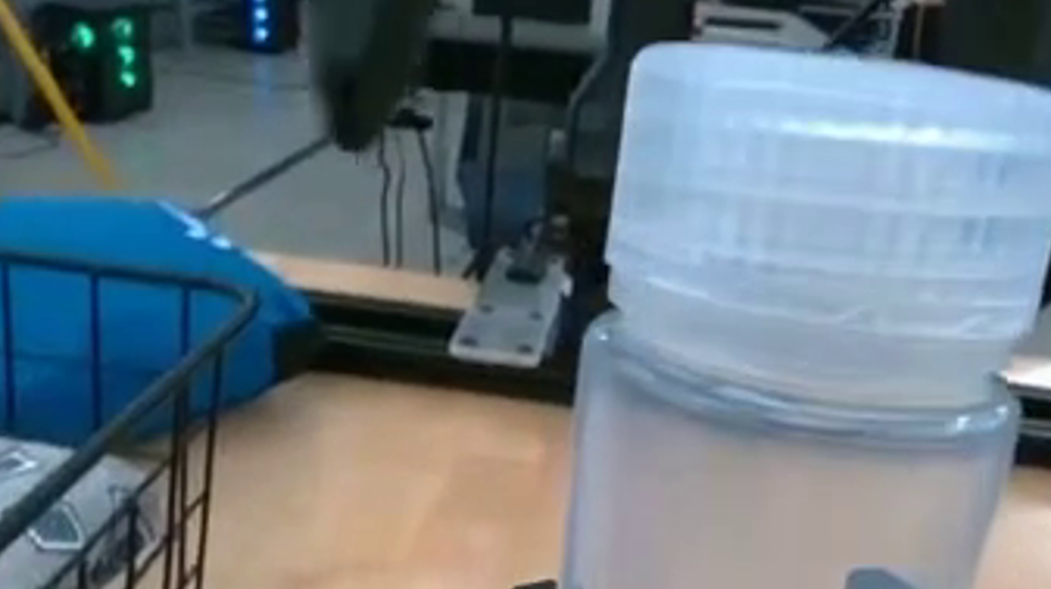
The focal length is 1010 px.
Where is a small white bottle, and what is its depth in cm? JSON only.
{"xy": [840, 182], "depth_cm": 6.2}
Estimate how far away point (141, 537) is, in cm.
31.4
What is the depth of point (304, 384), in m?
0.533
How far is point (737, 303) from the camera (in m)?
0.066
